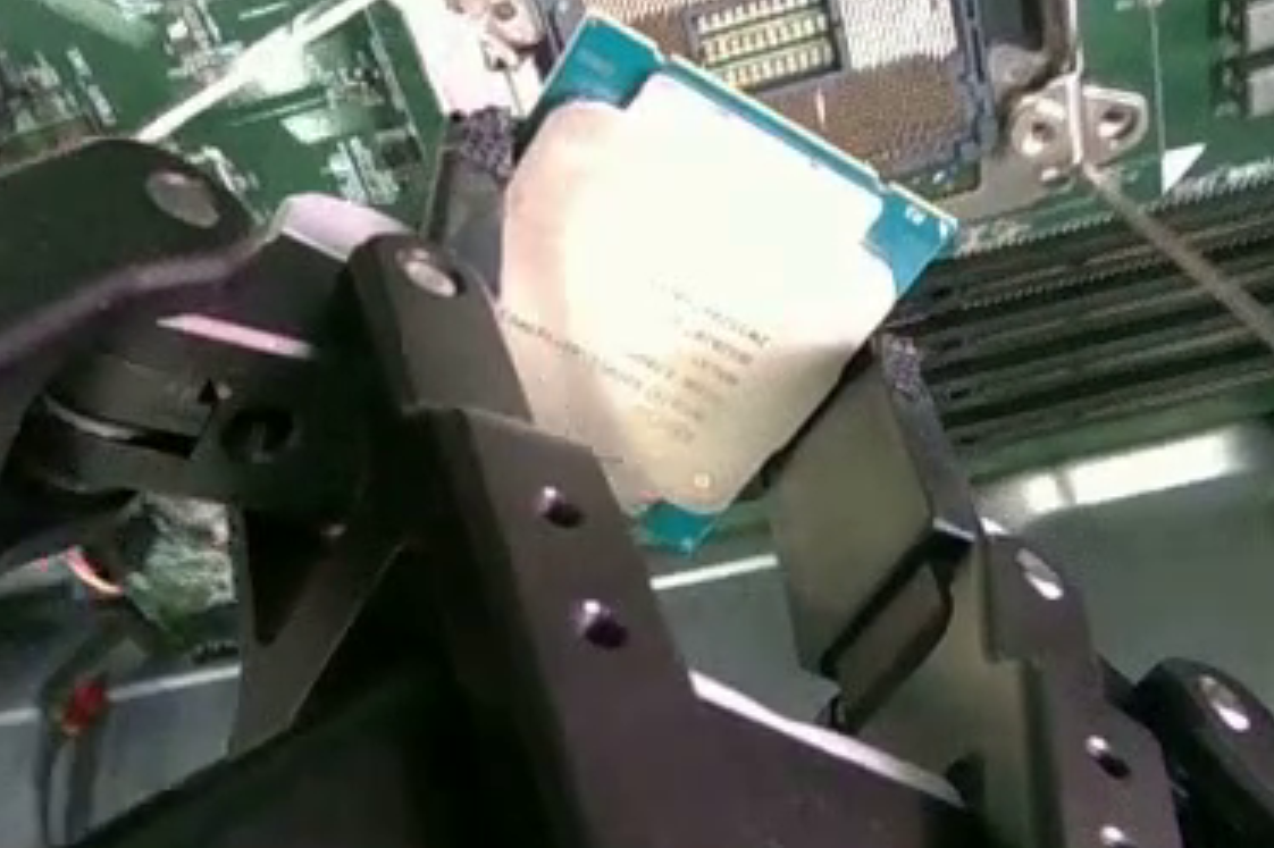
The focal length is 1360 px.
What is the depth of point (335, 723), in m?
0.076
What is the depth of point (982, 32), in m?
0.191
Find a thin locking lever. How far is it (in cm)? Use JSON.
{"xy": [1248, 321], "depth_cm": 21.4}
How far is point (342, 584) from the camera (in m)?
0.101
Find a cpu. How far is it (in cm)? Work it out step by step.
Pixel: (720, 274)
Opposite edges: (505, 187), (832, 383)
Apparent size = sqrt((832 - 505)**2 + (383 - 187)**2) = 381 px
True size ~ 4.4 cm
Depth = focal length * true size / apparent size = 1360 * 4.4 / 381 = 15.7 cm
